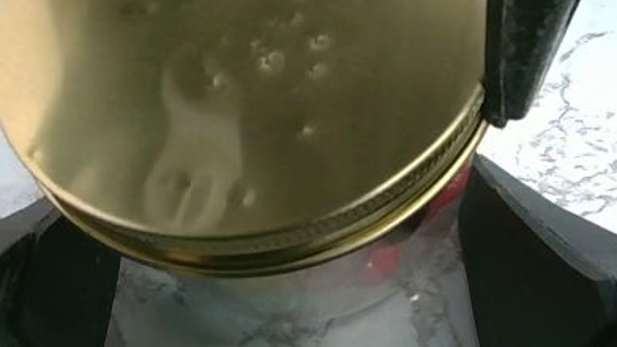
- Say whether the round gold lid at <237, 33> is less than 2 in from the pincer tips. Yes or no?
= no
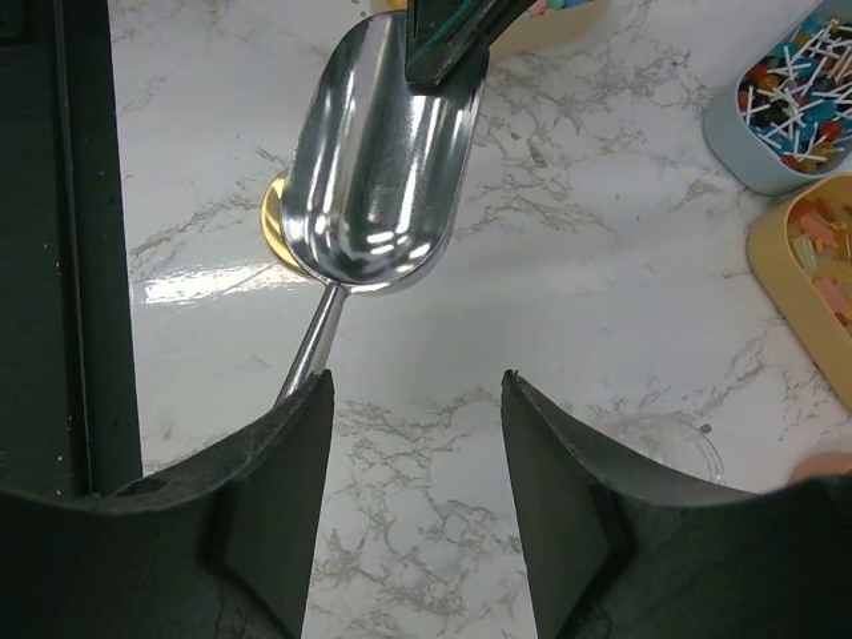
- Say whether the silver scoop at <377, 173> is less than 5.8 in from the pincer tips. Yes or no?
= yes
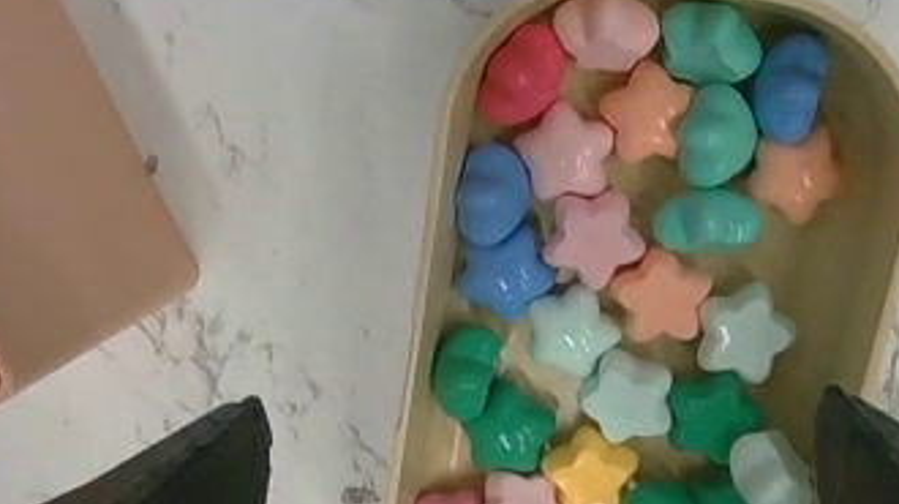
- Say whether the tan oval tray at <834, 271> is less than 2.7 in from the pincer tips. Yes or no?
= no
